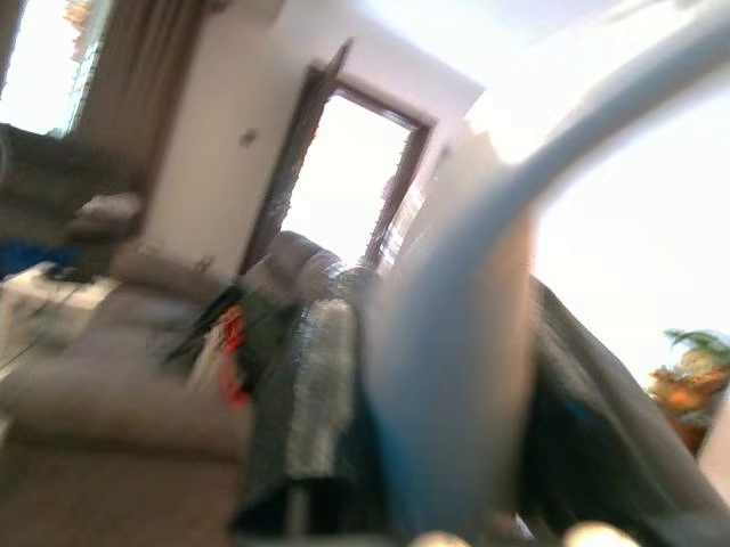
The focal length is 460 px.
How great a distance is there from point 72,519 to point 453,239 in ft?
3.631

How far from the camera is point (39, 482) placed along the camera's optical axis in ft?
2.789

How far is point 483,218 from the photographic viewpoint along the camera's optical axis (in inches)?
2.93

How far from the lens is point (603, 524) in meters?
0.075

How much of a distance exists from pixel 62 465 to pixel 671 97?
1.070 meters

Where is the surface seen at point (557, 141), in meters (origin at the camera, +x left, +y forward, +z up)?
(-0.028, 0.068, 0.019)

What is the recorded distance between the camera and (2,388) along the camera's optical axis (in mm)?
845

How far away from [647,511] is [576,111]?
63 mm

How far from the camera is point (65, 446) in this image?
0.848 metres

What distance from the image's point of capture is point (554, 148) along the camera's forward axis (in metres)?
0.068

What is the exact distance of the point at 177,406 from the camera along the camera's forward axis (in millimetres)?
945

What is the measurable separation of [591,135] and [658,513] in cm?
5.9

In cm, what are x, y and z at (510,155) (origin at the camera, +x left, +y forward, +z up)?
(-2.2, 7.2, 1.8)

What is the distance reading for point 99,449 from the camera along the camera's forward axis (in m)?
0.867

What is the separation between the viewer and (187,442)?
0.916 metres

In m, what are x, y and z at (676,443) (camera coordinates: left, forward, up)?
(-0.053, 0.078, -0.030)

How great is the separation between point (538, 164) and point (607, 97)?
12 millimetres
